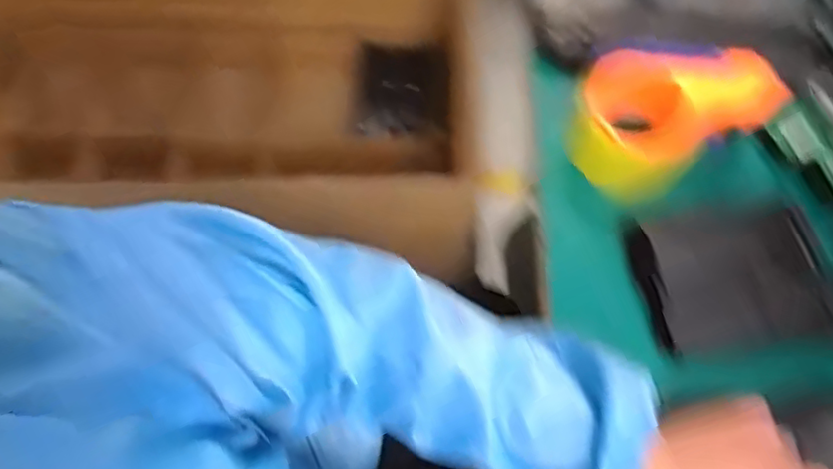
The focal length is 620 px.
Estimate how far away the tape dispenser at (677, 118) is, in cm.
53.7
